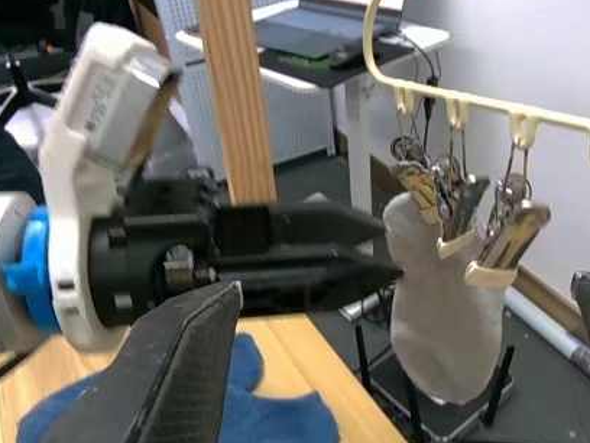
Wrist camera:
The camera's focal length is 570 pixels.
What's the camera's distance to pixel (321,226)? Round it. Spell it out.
twenty-four centimetres
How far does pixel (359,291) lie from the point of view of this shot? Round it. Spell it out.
twenty-one centimetres
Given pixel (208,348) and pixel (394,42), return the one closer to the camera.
pixel (208,348)
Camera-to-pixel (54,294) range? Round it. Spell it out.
twenty centimetres
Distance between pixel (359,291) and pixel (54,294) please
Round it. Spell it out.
eleven centimetres
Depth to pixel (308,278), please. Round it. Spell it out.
twenty-one centimetres
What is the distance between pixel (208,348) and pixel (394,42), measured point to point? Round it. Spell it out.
one hundred seventeen centimetres
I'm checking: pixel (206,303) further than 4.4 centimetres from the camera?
yes
